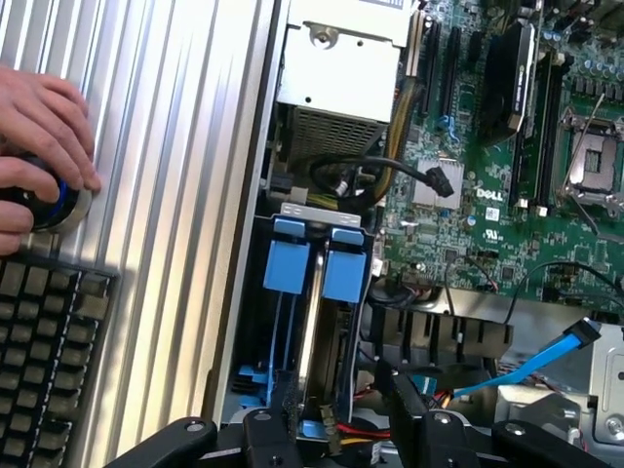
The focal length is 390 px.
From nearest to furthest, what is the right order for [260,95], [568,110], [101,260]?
[260,95], [101,260], [568,110]

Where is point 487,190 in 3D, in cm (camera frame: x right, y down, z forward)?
(16.8, -4.5, 36.2)

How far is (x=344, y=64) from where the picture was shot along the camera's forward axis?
0.205 m

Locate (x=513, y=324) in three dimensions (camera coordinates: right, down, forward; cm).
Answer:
(19.7, 8.3, 37.1)

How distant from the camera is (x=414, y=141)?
35.8cm

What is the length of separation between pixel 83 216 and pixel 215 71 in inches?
7.23

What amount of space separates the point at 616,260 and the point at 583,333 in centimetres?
18.5

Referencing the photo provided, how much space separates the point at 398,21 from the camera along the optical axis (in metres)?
0.207

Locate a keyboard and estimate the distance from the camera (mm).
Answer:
[44,352], 304 mm

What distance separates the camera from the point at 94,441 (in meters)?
0.339

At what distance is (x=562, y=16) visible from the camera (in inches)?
14.73

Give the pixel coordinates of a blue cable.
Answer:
(546, 362)

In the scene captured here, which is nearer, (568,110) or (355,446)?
(355,446)

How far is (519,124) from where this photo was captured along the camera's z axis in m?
0.296

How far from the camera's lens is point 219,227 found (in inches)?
14.18

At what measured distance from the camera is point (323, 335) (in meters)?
0.212

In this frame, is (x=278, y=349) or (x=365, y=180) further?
(x=365, y=180)

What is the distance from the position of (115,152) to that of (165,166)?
47mm

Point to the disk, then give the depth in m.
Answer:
(310, 332), 0.211 m

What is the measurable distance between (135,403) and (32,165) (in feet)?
0.718
